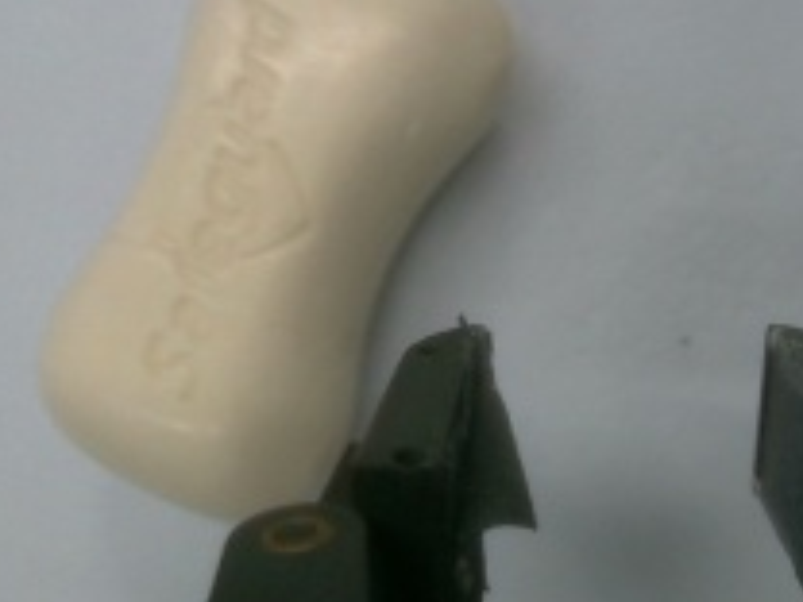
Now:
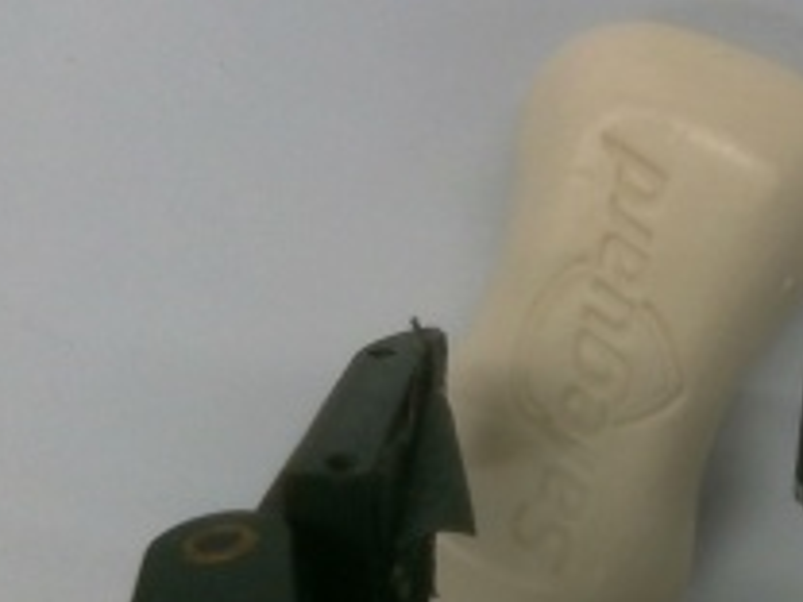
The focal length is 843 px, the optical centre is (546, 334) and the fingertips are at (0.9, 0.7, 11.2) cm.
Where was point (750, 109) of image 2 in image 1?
out of view
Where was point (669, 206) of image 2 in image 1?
[296, 52]
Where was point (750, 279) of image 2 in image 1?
[374, 123]
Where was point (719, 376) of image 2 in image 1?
[346, 215]
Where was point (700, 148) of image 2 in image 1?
out of view
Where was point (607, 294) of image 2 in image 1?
[238, 134]
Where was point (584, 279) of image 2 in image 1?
[217, 121]
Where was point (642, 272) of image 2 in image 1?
[270, 113]
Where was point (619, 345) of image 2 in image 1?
[248, 181]
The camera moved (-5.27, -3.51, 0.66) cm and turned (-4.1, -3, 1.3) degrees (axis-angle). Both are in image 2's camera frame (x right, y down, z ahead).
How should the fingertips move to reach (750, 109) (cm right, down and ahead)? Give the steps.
In image 1: out of view, so can't triangulate
Estimated depth ~ 12.6 cm
Right of the camera = (x - centre x) * depth / focal length = (750 - 546) * 12.6 / 843 = 3.0 cm
Down from the camera = (y - centre y) * depth / focal length = (109 - 334) * 12.6 / 843 = -3.4 cm
From the fingertips = (right, down, depth) - fingertips = (3.0, -3.4, 12.6) - (0.9, 0.7, 11.2) = (2.1, -4.1, 1.4) cm
Between the fingers? no
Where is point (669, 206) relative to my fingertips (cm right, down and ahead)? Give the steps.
In image 1: (296, 52)
Lens distortion: small
With the camera's turn undone = (296, 52) rotated by (4.1, 3, -1.3) degrees = (330, -7)
Parallax in x = 330 - 669 = -339 px
Pixels from centre = 330 - 546 = -216 px
Depth = (focal length * move right - pixels from centre * move ahead) / parallax = (843 * (-5.27) - (-216) * 0.66) / (-339) = (-4442.61 - (-142.56)) / (-339) = -4300.05 / (-339) = 12.7 cm
Right of the camera = (x - centre x) * depth / focal length = (669 - 546) * 12.7 / 843 = 1.9 cm
Down from the camera = (y - centre y) * depth / focal length = (206 - 334) * 12.7 / 843 = -1.9 cm
From the fingertips = (right, down, depth) - fingertips = (1.9, -1.9, 12.7) - (0.9, 0.7, 11.2) = (1.0, -2.6, 1.5) cm
Between the fingers? no
